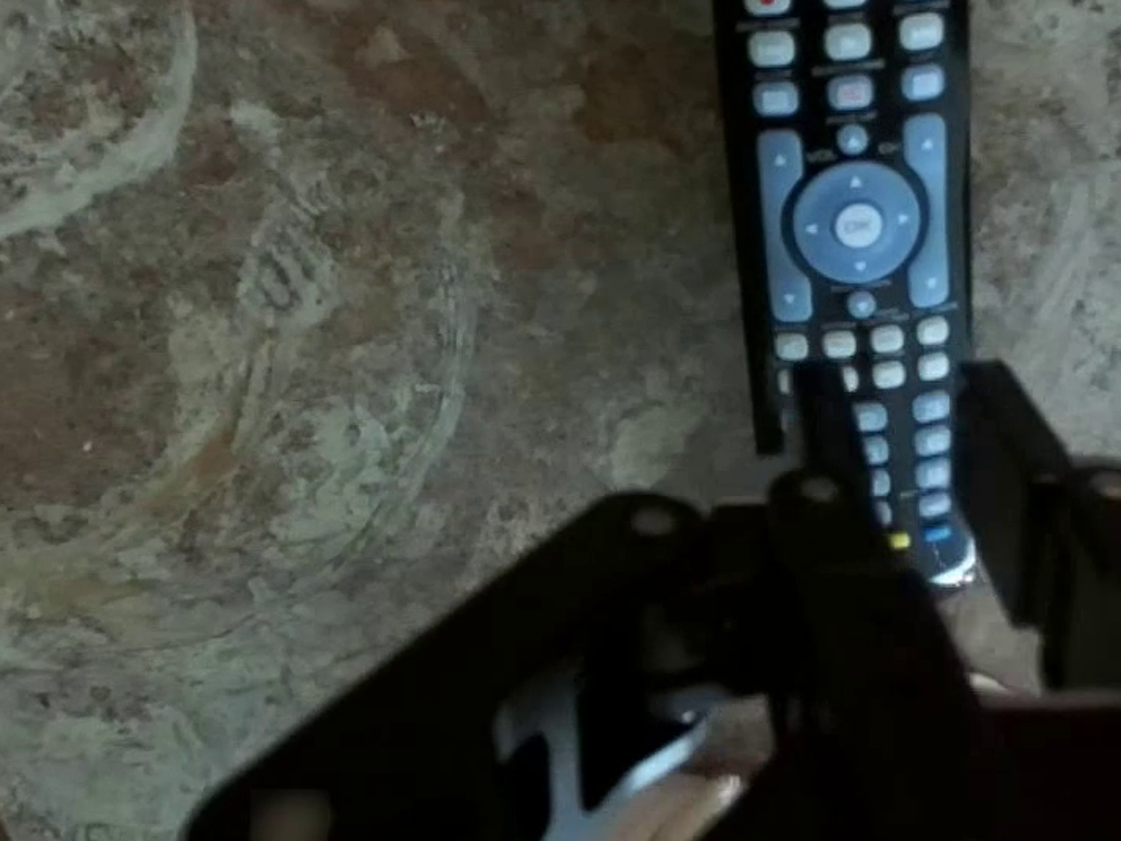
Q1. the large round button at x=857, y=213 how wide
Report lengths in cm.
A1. approx. 2.2 cm

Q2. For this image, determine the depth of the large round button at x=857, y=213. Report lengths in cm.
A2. approx. 19.8 cm

